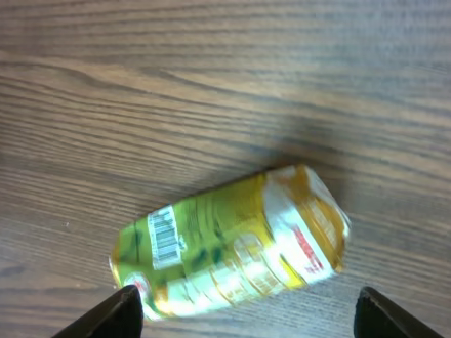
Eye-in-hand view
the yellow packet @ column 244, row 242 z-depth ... 0.164 m
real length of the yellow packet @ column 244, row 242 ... 0.130 m
